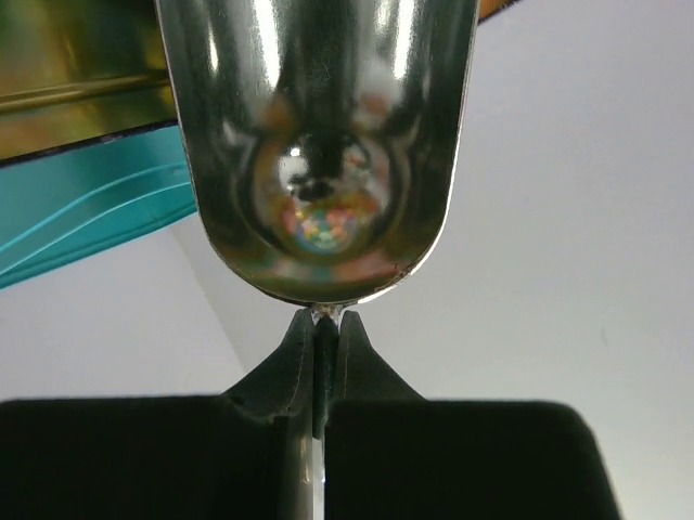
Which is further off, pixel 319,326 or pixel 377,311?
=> pixel 377,311
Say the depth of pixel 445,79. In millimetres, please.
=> 87 mm
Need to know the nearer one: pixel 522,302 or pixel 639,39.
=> pixel 639,39
